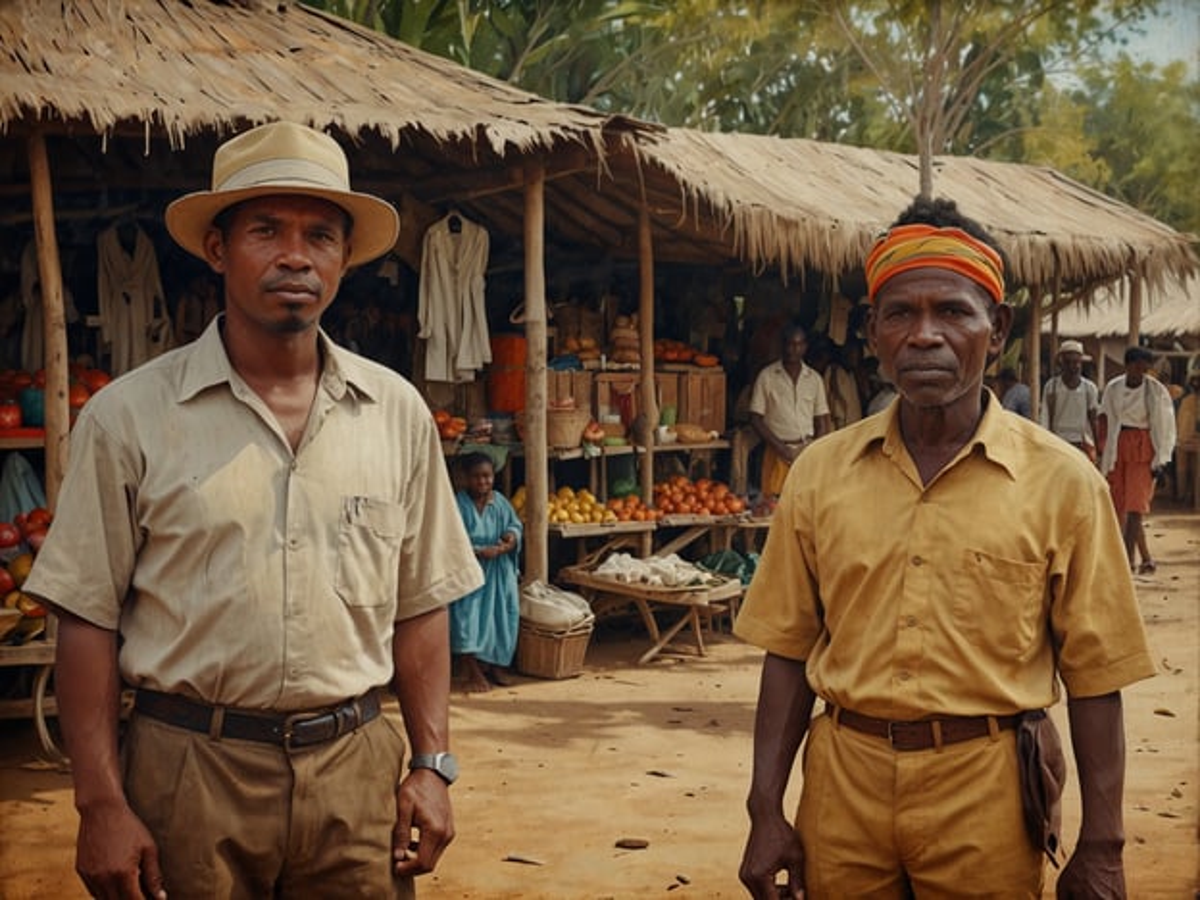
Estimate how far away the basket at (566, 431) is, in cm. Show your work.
Opposite edges: (547, 420), (590, 420)
Real size ≈ 30.7 cm
Size in the image = 590 - 547 = 43 px
Focal length ≈ 1330 px
Distance from the camera = focal length · real size / size in the image = 1330 · 30.7 / 43 = 949.6 cm
